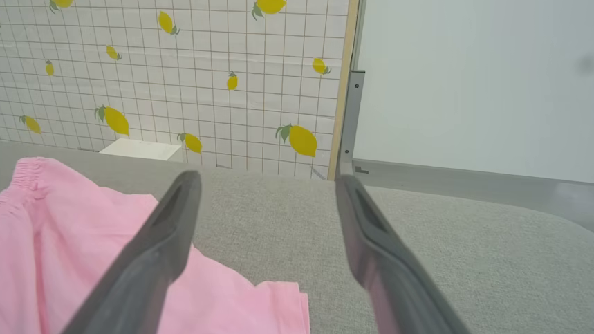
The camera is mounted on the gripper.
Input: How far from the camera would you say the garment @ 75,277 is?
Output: 9.0in
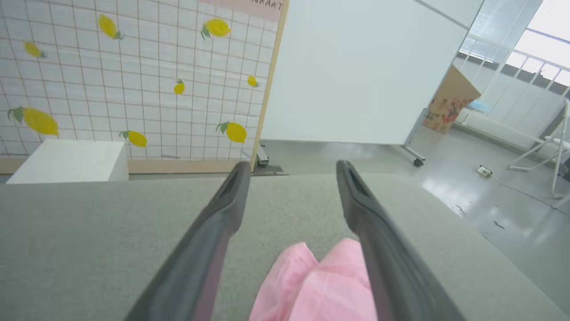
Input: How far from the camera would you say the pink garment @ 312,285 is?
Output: 7.2in
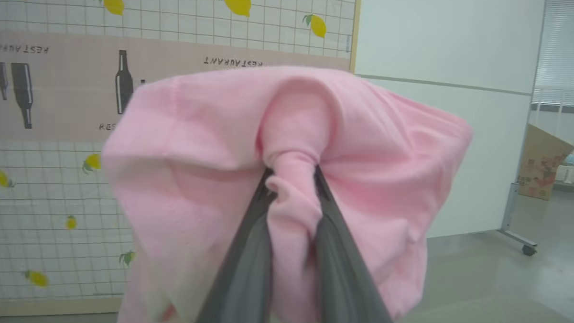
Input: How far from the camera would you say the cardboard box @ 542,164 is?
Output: 75.5in
